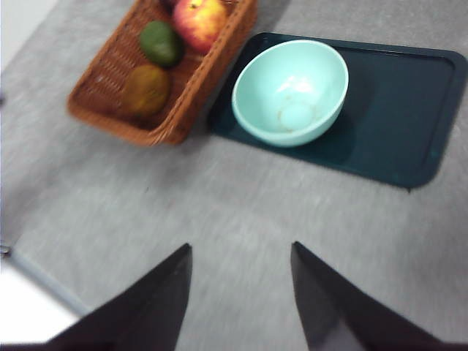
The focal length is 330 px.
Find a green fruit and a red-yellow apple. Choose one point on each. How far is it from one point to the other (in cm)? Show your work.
Green fruit: pixel (161, 43), depth ≈ 45.3 cm
Red-yellow apple: pixel (198, 19), depth ≈ 41.8 cm
Offset across the image ≈ 5.7 cm
Depth offset = 45.3 − 41.8 = 3.5 cm
Distance = √(offset across the image² + depth offset²) = √(5.7² + 3.5²) = 6.7 cm
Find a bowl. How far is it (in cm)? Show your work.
Location: (290, 91)
Opposite edges: (265, 141), (315, 41)
Apparent size = √((315 − 265)² + (141 − 41)²) = 112 px
True size ≈ 12.1 cm
Distance from the camera = focal length × true size / apparent size = 330 × 12.1 / 112 = 35.7 cm
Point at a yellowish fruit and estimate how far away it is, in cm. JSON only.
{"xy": [145, 89], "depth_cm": 44.1}
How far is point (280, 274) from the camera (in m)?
0.325
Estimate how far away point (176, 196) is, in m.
0.406
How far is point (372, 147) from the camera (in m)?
0.343
